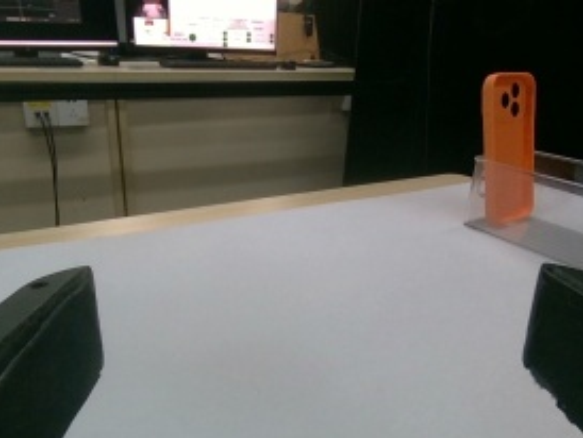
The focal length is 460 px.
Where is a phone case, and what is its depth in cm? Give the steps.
Position in the image: (509, 88)
Edge pixels: (508, 73), (508, 222)
Apparent span = 222 - 73 = 149 px
Physical span ≈ 14.8 cm
Distance = focal length · physical span / apparent span = 460 · 14.8 / 149 = 45.7 cm
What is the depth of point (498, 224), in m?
0.45
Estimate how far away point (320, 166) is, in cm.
190.4
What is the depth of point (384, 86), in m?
1.42
